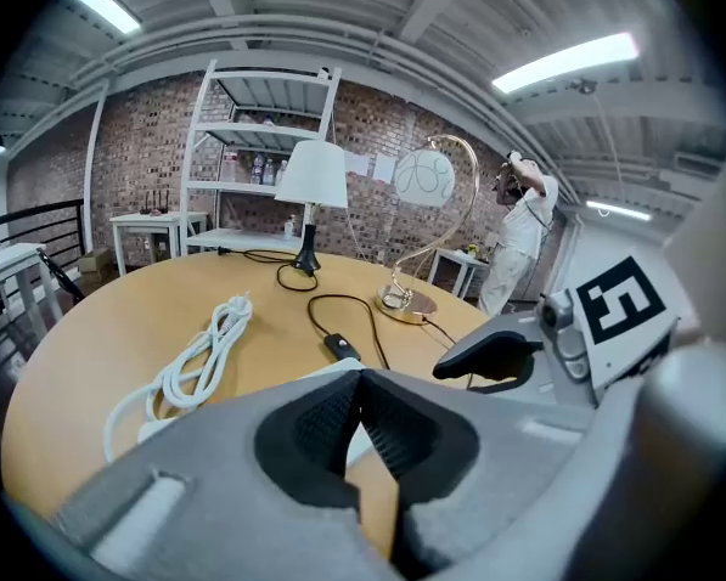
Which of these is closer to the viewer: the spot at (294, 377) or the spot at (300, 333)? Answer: Going with the spot at (294, 377).
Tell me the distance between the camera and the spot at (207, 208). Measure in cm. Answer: Its depth is about 146.2 cm.
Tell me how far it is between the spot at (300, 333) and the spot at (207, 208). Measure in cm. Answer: My estimate is 212.8 cm.
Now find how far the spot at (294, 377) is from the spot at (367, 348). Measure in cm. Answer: Just about 12.0 cm.
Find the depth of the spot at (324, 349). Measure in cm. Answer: Approximately 25.6 cm.
